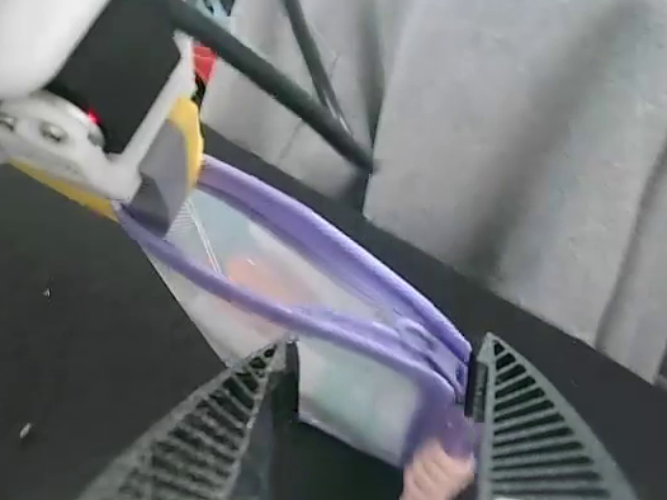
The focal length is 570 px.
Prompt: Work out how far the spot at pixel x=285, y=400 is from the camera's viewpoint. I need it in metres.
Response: 0.122 m

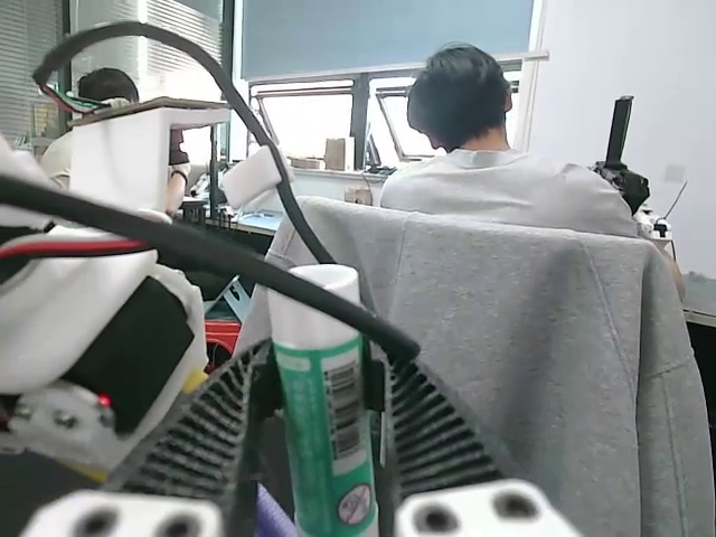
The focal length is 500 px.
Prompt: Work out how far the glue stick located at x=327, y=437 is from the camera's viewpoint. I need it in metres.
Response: 0.120 m

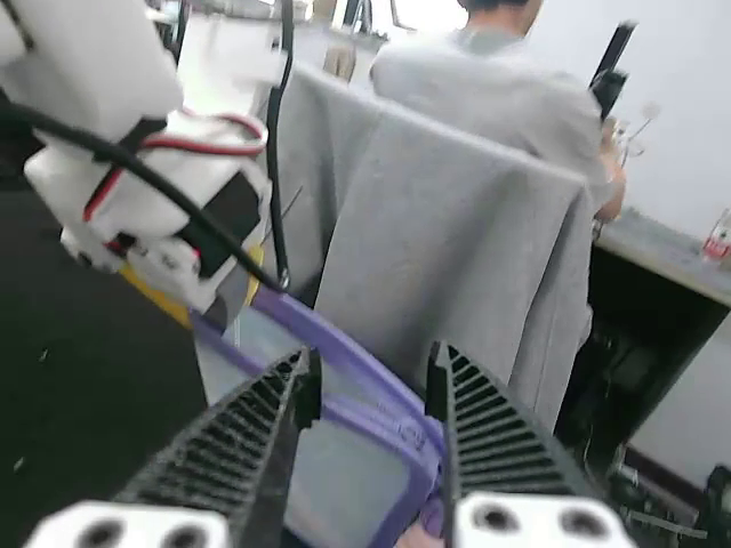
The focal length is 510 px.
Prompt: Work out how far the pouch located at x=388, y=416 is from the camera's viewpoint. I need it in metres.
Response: 0.185 m

